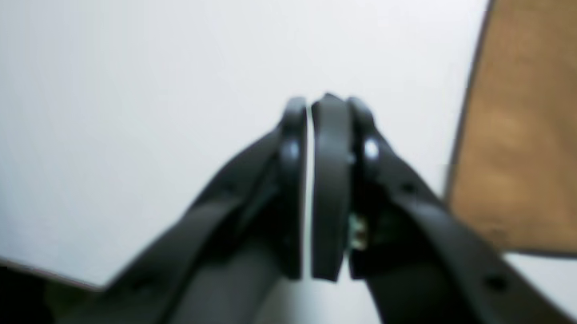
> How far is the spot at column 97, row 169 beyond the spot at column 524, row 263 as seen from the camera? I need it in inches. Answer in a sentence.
The distance from the camera to the spot at column 97, row 169 minus the distance to the spot at column 524, row 263 comes out to 1.2in.
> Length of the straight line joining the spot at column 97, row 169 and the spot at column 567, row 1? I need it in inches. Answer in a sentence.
The straight-line distance between the spot at column 97, row 169 and the spot at column 567, row 1 is 7.7in.
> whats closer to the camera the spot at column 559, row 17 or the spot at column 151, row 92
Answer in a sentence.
When the spot at column 559, row 17 and the spot at column 151, row 92 are compared by distance to the camera, the closer is the spot at column 559, row 17.
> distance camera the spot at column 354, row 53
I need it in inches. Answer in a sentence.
From where the picture was taken, the spot at column 354, row 53 is about 6.5in away.
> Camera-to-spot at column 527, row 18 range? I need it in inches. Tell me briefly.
The spot at column 527, row 18 sits 5.9in from the camera.
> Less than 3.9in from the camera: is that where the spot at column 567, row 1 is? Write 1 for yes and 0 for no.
0
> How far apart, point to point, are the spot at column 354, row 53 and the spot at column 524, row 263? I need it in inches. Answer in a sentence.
The straight-line distance between the spot at column 354, row 53 and the spot at column 524, row 263 is 4.1in.
